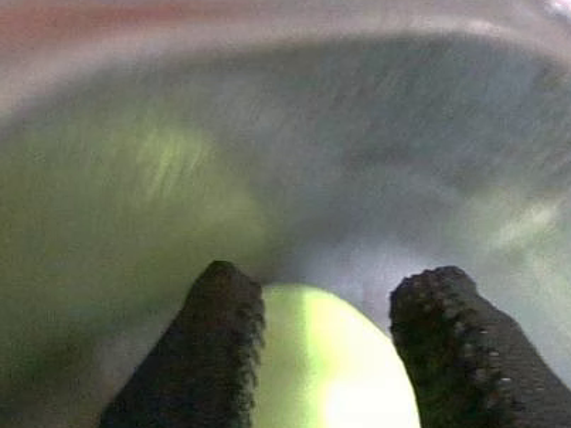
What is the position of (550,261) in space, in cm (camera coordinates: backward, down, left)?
(-31.5, 2.7, -15.0)

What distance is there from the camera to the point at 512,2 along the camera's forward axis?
303 mm

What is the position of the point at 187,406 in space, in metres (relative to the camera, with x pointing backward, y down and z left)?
(-0.063, 0.022, 0.011)

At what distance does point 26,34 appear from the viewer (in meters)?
0.109

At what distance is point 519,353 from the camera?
7.2cm

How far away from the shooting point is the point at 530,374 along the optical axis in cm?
6.8

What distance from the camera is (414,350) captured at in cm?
8.8

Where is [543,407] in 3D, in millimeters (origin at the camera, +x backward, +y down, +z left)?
(-63, 22, -30)

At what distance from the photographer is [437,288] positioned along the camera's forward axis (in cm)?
9.0

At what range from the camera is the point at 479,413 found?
65 millimetres

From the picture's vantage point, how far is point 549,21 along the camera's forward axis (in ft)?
1.003

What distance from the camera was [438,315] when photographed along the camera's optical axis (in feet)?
0.272
